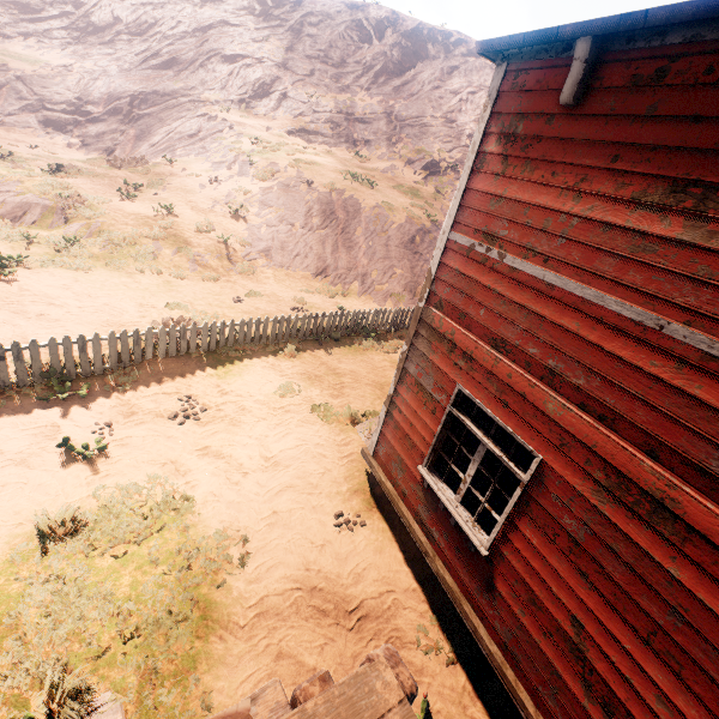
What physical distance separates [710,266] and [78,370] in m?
10.1

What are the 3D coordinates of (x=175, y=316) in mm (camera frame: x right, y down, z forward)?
(-5356, -1252, 11258)

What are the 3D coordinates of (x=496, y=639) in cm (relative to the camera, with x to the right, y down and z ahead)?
(161, 327, 451)

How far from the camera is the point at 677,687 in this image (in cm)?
298

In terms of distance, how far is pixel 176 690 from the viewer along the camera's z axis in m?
4.23

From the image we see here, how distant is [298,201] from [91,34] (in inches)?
1465

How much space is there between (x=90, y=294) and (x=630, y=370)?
1296 cm

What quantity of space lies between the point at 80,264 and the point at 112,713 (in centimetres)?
1273

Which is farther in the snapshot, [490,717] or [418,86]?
[418,86]

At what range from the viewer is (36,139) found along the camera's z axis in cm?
2760

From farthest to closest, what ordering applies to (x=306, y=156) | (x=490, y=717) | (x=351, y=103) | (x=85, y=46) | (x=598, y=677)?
1. (x=85, y=46)
2. (x=351, y=103)
3. (x=306, y=156)
4. (x=490, y=717)
5. (x=598, y=677)

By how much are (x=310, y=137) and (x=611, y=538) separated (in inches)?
1249

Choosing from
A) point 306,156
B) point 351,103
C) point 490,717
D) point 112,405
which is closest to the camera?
point 490,717

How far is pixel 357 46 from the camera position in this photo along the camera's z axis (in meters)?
40.0

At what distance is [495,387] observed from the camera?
452cm

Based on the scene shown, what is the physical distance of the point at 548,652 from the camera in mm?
3931

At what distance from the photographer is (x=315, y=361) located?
36.2ft

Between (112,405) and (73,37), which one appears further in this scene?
(73,37)

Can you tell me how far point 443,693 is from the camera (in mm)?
4838

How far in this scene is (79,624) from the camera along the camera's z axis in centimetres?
447

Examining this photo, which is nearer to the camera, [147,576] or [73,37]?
[147,576]

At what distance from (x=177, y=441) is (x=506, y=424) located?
19.8 feet

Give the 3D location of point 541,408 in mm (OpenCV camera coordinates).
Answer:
(1901, 504, 3986)
